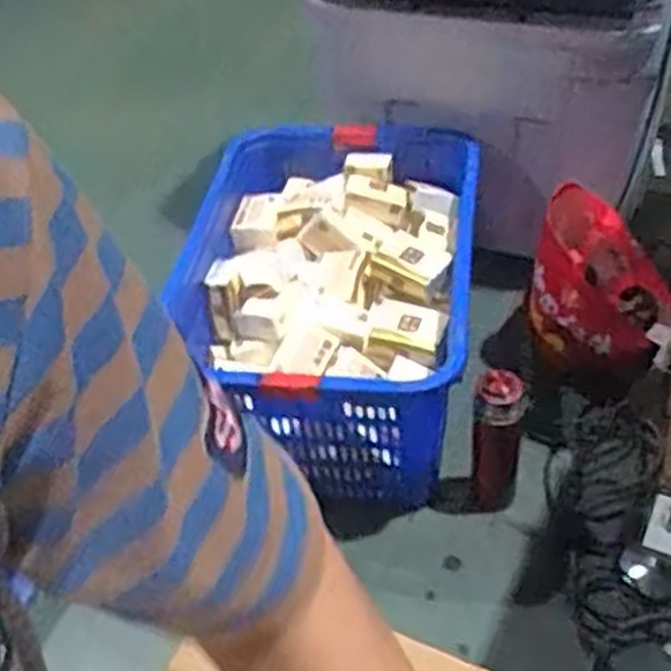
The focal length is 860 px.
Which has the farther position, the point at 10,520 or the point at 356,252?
the point at 356,252

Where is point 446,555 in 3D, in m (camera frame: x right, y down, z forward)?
(0.184, 0.365, 1.437)

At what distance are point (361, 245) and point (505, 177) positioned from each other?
1.049 ft

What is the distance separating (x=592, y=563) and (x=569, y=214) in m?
0.600

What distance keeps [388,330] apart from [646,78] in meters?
0.594

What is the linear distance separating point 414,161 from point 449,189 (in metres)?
0.093

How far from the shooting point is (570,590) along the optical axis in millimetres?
1365

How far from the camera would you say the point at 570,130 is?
5.091 feet

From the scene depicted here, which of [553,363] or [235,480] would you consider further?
[553,363]

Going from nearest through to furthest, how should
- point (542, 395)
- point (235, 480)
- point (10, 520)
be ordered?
point (10, 520), point (235, 480), point (542, 395)

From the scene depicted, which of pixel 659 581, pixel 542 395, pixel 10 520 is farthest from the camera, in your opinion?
pixel 542 395

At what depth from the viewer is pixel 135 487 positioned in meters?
0.263

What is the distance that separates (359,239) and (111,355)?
1.306 meters

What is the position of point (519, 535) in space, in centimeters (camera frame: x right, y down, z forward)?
(29.6, 32.3, 140.4)

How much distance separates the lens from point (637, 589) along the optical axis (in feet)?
4.379

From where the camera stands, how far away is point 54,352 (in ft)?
0.744

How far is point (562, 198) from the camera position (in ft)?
5.077

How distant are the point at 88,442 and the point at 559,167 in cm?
146.0

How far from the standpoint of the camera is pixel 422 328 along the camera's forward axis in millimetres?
1426

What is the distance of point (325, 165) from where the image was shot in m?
1.660

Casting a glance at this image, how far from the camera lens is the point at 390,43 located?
157.6cm

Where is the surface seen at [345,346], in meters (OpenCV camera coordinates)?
(0.016, 0.018, 1.403)

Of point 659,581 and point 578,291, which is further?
point 578,291
